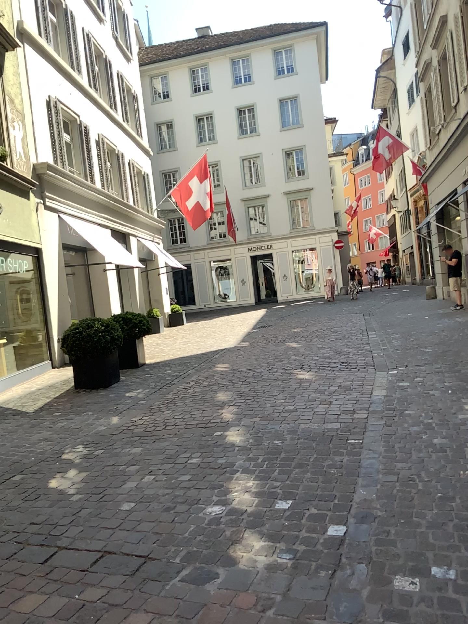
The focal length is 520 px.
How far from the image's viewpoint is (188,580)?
2.28m

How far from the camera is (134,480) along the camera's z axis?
11.7 ft

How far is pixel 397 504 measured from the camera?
2.77 m

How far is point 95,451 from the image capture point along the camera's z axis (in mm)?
4375

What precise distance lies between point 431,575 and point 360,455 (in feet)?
4.58

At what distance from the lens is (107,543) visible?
269 centimetres

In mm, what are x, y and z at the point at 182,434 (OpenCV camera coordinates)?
(-457, 1084, 4516)

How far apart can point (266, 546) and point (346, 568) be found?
1.35ft

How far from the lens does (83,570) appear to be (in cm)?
246

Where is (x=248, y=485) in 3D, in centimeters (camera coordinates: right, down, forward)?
(9, 109, 323)

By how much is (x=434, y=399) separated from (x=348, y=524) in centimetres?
244

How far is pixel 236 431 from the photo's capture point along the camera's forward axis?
441 centimetres

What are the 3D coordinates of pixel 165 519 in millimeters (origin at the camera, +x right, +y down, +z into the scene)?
(-387, 1169, 2883)

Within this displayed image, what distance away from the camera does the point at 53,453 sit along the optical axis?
14.7ft

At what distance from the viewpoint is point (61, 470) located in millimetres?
3984
